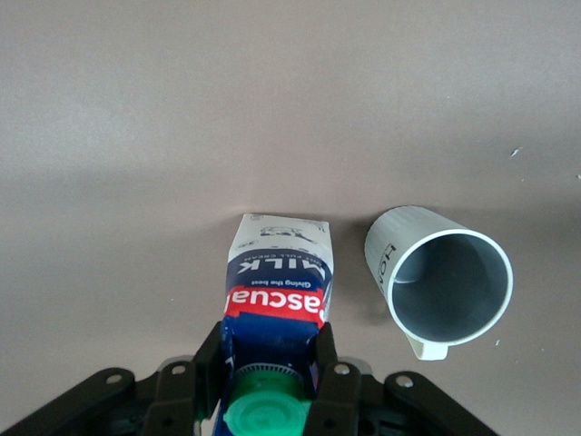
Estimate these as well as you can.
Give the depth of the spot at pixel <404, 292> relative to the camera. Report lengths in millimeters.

about 310 mm

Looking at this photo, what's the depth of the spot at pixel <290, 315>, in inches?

about 5.5 in

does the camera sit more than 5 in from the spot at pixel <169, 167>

yep

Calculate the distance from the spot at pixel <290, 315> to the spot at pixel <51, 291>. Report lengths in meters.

about 0.303 m

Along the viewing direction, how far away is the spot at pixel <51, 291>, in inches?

about 13.1 in

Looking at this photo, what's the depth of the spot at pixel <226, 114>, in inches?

about 11.6 in

